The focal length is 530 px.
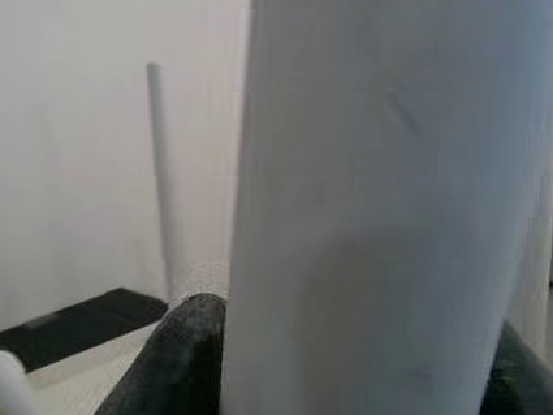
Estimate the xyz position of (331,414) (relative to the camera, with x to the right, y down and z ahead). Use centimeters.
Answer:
(0.6, 2.2, 5.6)

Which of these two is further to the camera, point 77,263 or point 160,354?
point 77,263

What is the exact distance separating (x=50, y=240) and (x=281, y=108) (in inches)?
30.58

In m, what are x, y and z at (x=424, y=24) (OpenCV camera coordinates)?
(0.016, -0.020, 0.058)

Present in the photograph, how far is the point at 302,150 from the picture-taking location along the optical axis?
0.063 meters

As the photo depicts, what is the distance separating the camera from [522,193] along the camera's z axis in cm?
6.3

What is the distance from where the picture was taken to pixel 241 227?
0.067 m

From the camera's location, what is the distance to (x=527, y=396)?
0.202 ft

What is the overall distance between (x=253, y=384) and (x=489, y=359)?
1.12 inches

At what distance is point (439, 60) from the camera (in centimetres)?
5.9

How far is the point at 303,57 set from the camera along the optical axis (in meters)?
0.063

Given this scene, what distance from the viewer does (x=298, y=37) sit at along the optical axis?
0.209ft

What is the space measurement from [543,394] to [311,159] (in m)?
0.040

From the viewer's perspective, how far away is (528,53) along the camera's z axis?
0.060 m

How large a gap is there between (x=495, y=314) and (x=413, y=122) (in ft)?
0.078

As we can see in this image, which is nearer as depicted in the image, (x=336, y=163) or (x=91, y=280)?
(x=336, y=163)

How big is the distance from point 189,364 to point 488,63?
0.051 metres

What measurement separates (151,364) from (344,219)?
0.032 metres

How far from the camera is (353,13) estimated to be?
0.060m

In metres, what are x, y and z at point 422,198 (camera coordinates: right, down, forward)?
(0.017, -0.001, 0.061)

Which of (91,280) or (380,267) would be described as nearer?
(380,267)
